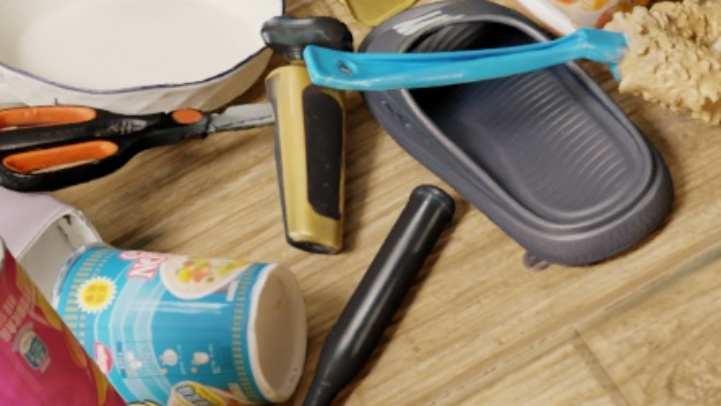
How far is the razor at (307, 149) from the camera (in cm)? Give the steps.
Opposite edges: (309, 17), (309, 253)
Physical span across the line of sight: about 13.8 cm
Apparent span = 253 - 17 = 236 px
Focal length: about 1490 px
Distance = focal length * physical span / apparent span = 1490 * 13.8 / 236 = 87.1 cm
